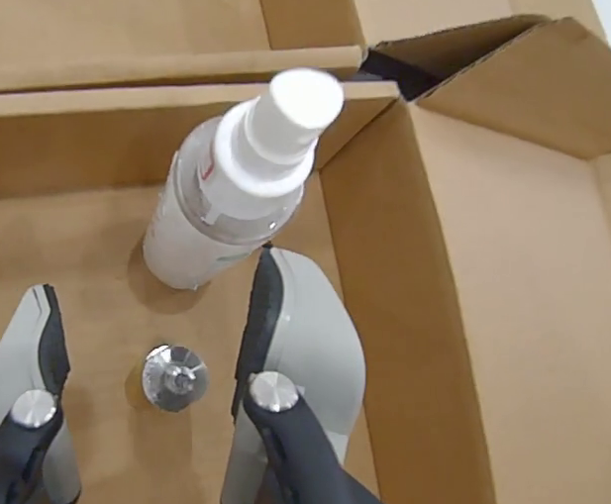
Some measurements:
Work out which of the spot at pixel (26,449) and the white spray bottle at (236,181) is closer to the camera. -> spot at pixel (26,449)
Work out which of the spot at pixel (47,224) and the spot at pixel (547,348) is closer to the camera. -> spot at pixel (47,224)
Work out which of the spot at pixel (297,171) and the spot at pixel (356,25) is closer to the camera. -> spot at pixel (297,171)
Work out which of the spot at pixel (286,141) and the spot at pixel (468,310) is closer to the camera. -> spot at pixel (286,141)
